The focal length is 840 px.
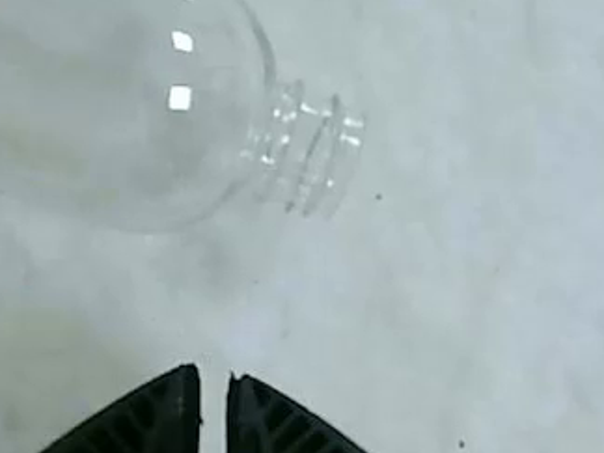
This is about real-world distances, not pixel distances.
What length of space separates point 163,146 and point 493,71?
0.226ft

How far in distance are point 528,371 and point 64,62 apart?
0.106m

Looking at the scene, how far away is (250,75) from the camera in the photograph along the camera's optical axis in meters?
0.166

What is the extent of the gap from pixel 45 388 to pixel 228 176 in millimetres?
52

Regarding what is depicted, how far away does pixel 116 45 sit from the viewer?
16.3cm

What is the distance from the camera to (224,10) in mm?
169

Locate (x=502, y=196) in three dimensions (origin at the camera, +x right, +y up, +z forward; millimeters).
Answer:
(39, 6, 170)

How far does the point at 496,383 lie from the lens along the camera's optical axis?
16.0 cm

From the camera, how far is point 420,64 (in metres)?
0.174

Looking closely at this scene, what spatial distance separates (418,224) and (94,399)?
7.0 centimetres

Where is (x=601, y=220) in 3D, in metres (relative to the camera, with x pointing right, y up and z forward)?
(0.059, 0.001, 0.172)

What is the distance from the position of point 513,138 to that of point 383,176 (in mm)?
29

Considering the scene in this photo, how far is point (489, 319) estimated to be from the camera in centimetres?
16.3

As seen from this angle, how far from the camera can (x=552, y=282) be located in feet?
0.547

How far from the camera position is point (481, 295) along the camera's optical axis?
0.164 metres

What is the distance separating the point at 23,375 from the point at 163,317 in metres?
0.027

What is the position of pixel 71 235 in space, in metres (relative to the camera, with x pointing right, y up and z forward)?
(-0.042, -0.002, 0.152)

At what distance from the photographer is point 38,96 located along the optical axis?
0.516 ft
